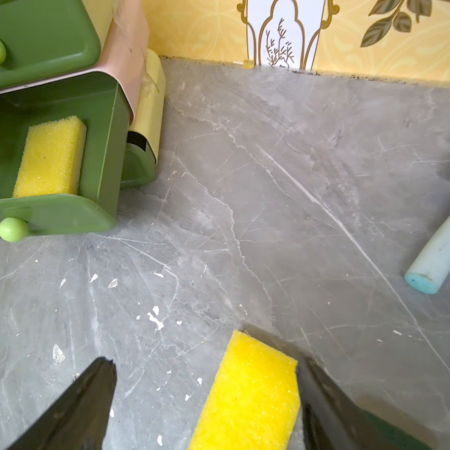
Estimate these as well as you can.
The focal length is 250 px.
In the wrist camera image, what side-to-side and up-down translation aligns the tool tip with the yellow sponge near (249, 414)?
A. left by 4.0 centimeters, down by 13.0 centimeters B. right by 4.0 centimeters, down by 13.0 centimeters C. left by 4.0 centimeters, up by 13.0 centimeters D. right by 4.0 centimeters, up by 13.0 centimeters
-> B
how much further forward from the gripper tips to the yellow sponge near (249, 414)
A. 3.6 centimeters B. 5.7 centimeters C. 1.4 centimeters D. 2.2 centimeters
-> B
